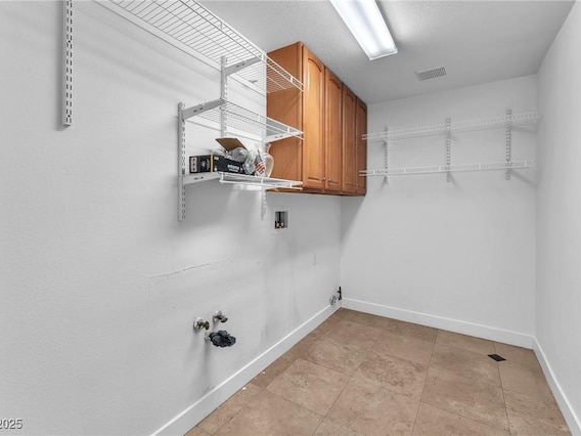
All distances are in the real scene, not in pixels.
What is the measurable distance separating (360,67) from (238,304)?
7.03 feet

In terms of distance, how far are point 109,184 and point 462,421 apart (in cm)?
233

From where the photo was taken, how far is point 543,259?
227 cm

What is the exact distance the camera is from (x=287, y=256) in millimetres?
2543

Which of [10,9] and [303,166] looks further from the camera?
[303,166]

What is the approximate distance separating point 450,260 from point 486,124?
4.49 feet

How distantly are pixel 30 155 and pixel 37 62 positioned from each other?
13.5 inches

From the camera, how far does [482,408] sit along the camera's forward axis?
5.92ft

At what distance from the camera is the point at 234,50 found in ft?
5.68

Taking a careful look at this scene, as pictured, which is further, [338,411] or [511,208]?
[511,208]

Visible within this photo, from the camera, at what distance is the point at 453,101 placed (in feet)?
9.46

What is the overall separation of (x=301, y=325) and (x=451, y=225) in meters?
1.83

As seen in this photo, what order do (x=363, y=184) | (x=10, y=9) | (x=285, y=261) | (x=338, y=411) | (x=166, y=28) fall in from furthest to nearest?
(x=363, y=184) > (x=285, y=261) > (x=338, y=411) > (x=166, y=28) > (x=10, y=9)

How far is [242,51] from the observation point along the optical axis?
176 centimetres

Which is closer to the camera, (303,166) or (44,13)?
(44,13)

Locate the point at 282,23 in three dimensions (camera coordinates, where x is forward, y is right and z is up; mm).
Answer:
(1804, -48, 1233)

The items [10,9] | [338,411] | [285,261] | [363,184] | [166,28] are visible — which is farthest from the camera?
[363,184]

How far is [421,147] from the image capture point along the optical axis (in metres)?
3.04

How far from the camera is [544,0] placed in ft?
5.28

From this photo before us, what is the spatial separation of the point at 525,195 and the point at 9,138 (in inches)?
137

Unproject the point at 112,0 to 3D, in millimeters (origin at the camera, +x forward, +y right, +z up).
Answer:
(1195, -746, 909)

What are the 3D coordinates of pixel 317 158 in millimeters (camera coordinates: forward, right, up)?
(2302, 220, 483)

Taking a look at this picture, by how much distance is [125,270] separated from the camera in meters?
1.34
